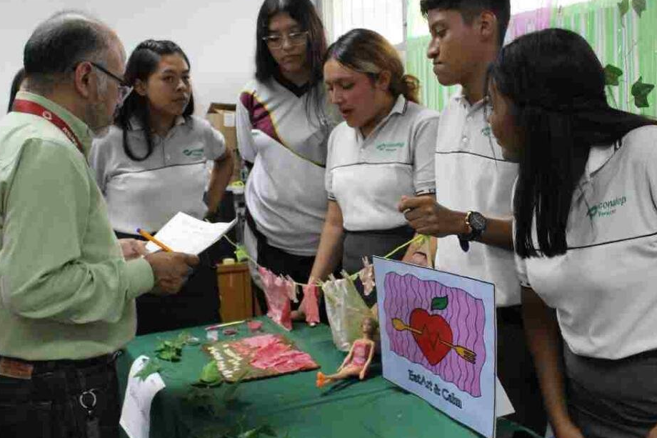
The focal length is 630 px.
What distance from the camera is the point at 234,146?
401 cm

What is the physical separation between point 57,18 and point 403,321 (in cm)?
95

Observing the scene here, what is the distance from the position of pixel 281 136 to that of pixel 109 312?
45.9 inches

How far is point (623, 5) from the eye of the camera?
1.88m

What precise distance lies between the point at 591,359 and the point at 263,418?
66 cm

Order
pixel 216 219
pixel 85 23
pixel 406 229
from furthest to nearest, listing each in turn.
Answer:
pixel 216 219
pixel 406 229
pixel 85 23

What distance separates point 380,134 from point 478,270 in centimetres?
55

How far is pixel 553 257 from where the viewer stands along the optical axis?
1173 millimetres

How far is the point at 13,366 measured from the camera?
128 centimetres

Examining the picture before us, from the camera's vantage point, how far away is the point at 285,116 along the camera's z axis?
2.29m

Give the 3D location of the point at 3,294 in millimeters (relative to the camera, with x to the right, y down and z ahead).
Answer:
(-598, 140, 1190)

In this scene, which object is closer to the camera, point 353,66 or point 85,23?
point 85,23

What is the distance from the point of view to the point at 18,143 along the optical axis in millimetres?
1183

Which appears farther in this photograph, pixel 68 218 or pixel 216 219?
pixel 216 219

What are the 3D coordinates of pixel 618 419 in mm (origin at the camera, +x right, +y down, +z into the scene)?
(541, 374, 1156)

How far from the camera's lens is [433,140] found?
1.81 meters

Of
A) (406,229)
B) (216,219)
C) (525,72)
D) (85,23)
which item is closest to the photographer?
(525,72)

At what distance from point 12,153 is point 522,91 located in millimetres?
936

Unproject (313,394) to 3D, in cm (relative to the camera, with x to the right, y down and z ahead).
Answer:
(-3, 39, 141)

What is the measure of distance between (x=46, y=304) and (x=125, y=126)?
124 cm

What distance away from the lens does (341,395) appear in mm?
1379

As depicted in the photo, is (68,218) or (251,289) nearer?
(68,218)

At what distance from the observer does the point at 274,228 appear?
233 cm
